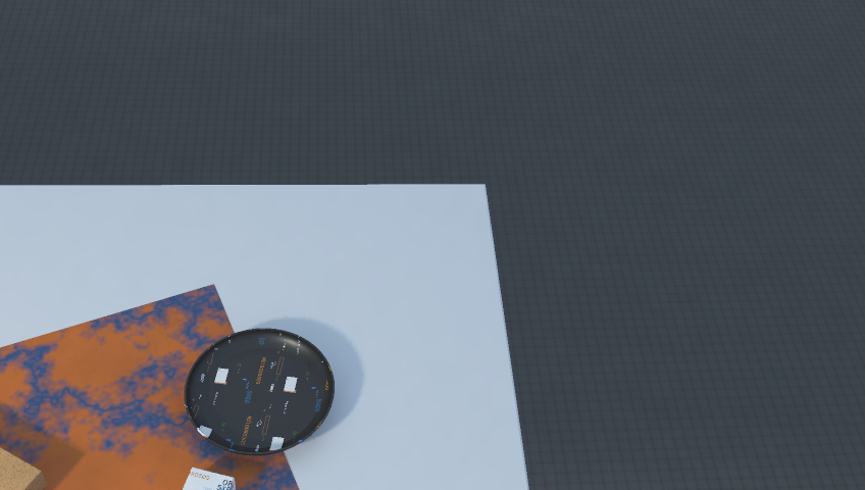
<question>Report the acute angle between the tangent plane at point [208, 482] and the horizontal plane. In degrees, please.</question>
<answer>0 deg</answer>
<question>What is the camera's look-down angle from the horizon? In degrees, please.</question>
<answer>49 deg</answer>
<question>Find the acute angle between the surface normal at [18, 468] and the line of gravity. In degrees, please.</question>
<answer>0 deg</answer>
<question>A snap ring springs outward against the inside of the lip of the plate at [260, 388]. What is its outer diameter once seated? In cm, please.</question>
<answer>13.3 cm</answer>
